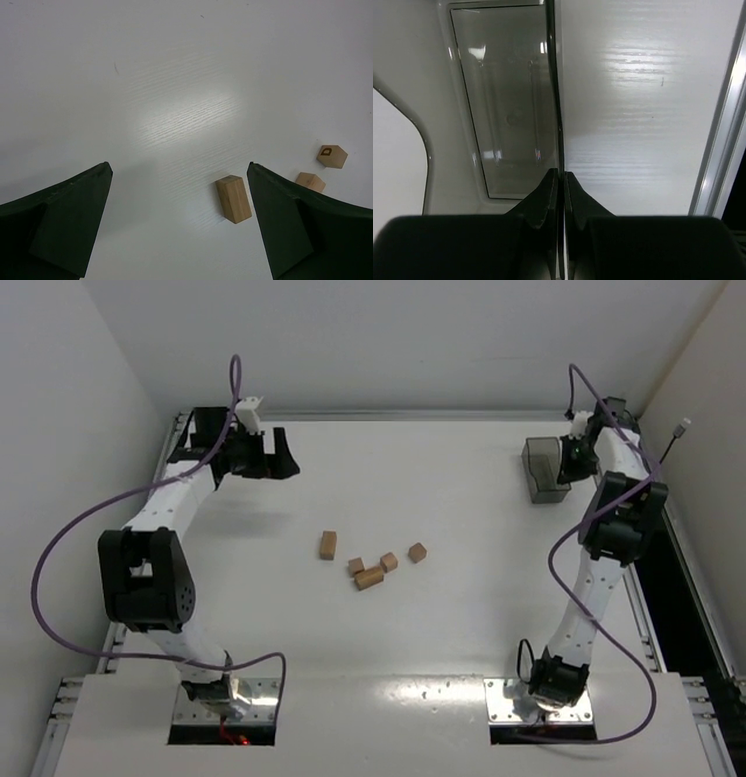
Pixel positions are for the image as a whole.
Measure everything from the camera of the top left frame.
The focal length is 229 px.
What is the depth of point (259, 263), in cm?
36.0
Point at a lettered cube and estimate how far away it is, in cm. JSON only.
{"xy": [332, 156], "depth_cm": 37.9}
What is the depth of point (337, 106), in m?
0.421
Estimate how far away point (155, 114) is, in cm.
30.7
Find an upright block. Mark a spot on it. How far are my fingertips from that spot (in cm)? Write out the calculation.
Where the fingertips would meet: pixel (178, 168), depth ~ 14.9 cm
Upright block: pixel (233, 199), depth ~ 31.5 cm
Forward = object depth - fingertip depth = 31.5 - 14.9 = 16.6 cm
Right of the fingertips ~ 6.9 cm
Down from the fingertips ~ 6.3 cm
Distance = sqrt(forward**2 + right**2 + down**2) = sqrt(16.6**2 + 6.9**2 + 6.3**2) = 19.0 cm
